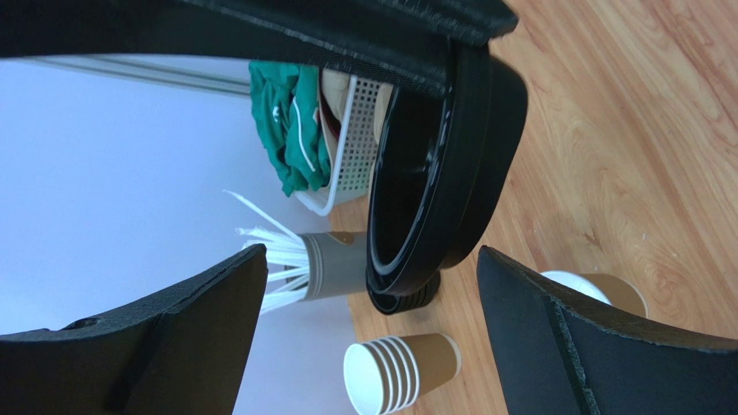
Question: In terms of distance from the camera, does pixel (300,243) exceed pixel (567,295)? (Y/N)
Answer: Y

Question: How far off is pixel (301,283) from whoever took this picture? I need it in m. No need to be exact.
Answer: 0.62 m

Question: ok so pixel (397,174) and pixel (404,68), which one is further away from the camera in this shot
Answer: Pixel (397,174)

